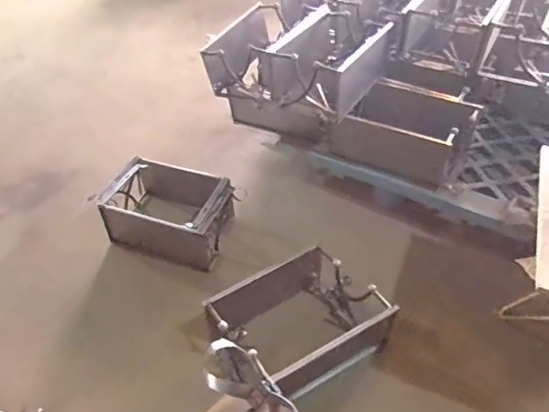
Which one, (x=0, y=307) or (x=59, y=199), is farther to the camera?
(x=59, y=199)

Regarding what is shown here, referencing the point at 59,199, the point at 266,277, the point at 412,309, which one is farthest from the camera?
the point at 59,199

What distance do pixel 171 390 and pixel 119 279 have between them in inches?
14.31

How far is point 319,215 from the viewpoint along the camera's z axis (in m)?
1.460

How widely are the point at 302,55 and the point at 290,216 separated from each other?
0.521m

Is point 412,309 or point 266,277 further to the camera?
point 412,309

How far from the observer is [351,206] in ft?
4.652

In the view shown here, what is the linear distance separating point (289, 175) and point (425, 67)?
54.6cm

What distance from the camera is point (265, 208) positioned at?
4.981ft

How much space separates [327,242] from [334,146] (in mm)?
310

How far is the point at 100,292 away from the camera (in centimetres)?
116.8

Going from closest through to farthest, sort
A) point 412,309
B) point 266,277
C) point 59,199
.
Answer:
point 266,277 → point 412,309 → point 59,199

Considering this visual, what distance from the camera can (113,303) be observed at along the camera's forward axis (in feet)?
3.841

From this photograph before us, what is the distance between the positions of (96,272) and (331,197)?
0.757 metres

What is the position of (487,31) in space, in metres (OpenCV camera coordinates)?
(0.600, -0.501, 1.292)

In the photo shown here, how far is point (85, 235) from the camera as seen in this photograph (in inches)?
47.37

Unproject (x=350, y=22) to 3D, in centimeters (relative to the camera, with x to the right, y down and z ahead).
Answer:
(24.5, -61.2, 147.0)

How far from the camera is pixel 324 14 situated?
1.335 metres

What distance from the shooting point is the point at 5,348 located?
1.123 meters

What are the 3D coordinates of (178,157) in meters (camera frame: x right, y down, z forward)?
(-0.408, -0.202, 1.793)

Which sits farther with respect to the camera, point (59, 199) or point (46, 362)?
point (59, 199)

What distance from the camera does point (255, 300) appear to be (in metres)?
1.022

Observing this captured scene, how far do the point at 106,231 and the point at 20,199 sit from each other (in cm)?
41.1
